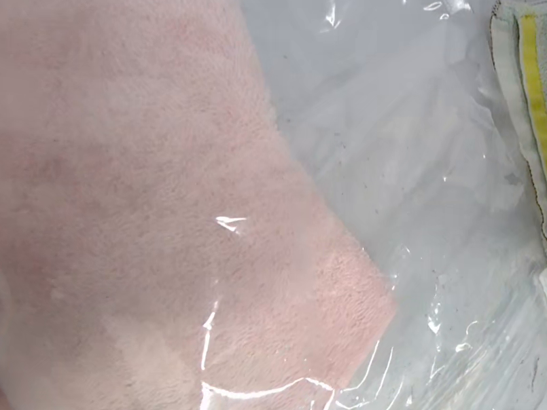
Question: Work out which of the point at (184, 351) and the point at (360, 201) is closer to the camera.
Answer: The point at (184, 351).

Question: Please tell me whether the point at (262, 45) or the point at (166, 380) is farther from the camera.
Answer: The point at (262, 45) is farther.

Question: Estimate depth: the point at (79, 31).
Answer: Approximately 20.2 cm.

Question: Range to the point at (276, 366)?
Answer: I'd say 21.0 cm.

